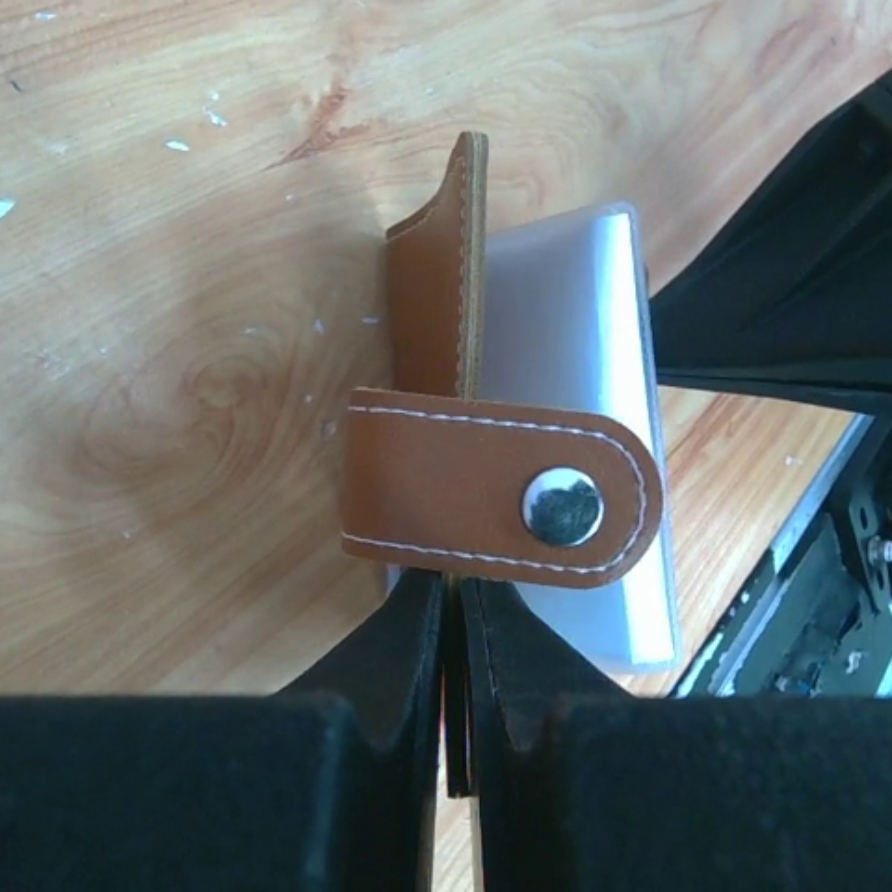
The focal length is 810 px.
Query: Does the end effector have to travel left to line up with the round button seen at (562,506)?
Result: no
